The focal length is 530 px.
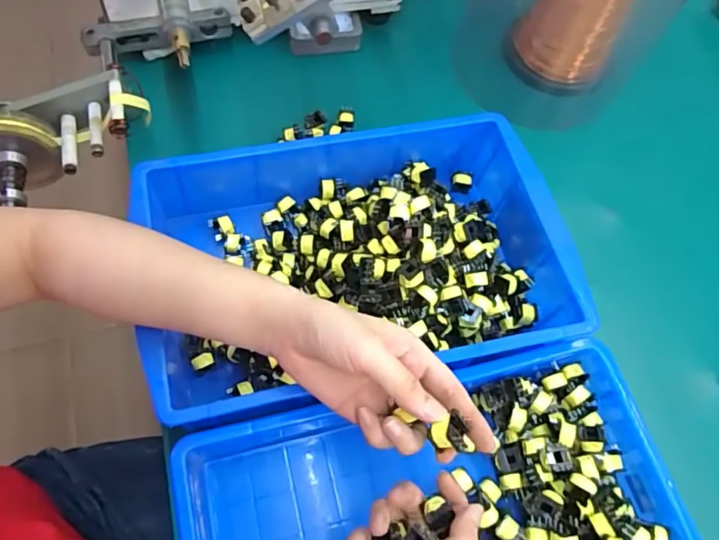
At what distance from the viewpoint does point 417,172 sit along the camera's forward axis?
0.510 meters

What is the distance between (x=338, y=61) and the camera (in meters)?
0.657

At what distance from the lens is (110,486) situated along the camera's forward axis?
52.4 centimetres

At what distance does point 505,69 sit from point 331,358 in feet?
1.661

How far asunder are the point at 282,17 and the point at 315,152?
118 mm

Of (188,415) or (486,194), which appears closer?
(188,415)

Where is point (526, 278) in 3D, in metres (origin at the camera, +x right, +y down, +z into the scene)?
(0.154, 0.008, 0.500)

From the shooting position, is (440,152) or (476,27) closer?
(440,152)

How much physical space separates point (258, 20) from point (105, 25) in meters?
0.217

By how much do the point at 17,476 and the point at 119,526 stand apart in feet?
0.388

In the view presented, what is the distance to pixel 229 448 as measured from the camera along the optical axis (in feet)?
1.458

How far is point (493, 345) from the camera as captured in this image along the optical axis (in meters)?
0.424

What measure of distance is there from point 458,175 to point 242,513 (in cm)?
38.5

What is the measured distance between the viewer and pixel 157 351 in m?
0.385

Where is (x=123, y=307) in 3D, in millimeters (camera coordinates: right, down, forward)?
(-166, 26, 366)

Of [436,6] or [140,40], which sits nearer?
[140,40]

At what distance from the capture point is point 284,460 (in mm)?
447

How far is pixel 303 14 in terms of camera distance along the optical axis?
458mm

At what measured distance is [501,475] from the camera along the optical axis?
1.475 ft

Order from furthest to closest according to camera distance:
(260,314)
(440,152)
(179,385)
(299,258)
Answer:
(440,152), (299,258), (179,385), (260,314)

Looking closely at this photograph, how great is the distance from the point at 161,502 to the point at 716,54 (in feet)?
2.888

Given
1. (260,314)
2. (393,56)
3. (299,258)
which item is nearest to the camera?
(260,314)

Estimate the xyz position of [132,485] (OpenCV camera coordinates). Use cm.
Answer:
(-23.2, 22.0, 53.3)
